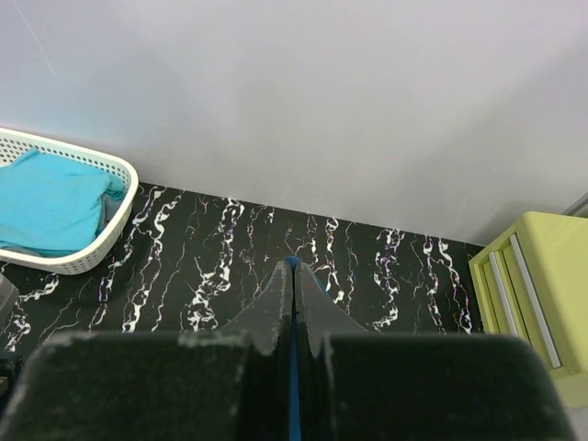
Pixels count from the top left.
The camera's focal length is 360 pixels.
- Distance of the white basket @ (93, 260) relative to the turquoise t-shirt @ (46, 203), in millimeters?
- ~131 mm
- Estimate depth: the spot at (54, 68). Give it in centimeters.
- ~55.9 cm
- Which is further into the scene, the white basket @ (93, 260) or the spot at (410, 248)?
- The spot at (410, 248)
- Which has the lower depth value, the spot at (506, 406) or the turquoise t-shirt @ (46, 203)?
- The spot at (506, 406)
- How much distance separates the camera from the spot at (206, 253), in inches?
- ~27.1 in
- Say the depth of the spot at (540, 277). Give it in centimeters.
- ~58.0 cm
